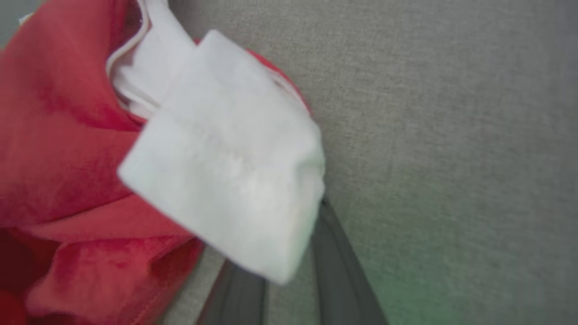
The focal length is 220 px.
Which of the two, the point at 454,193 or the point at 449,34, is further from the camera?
the point at 449,34

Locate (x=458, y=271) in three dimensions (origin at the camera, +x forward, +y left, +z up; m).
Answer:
(0.084, -0.067, -0.044)

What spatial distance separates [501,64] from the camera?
107 millimetres

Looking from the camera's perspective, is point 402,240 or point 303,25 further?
point 303,25

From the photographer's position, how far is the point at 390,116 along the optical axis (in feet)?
0.347

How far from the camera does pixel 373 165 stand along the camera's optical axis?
0.100 m

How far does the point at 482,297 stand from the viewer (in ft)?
0.265

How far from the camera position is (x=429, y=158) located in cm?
9.8

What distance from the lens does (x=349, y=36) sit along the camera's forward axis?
12.5cm

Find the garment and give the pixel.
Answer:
(67, 158)

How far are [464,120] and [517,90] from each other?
0.109 feet

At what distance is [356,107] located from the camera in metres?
0.110

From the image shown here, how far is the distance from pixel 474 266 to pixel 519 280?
18mm

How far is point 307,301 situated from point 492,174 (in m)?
0.096

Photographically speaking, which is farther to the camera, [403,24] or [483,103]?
[403,24]

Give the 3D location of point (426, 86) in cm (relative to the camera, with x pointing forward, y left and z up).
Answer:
(10.8, -6.9, 3.7)

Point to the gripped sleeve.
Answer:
(225, 166)

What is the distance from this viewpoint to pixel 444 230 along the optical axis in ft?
0.291
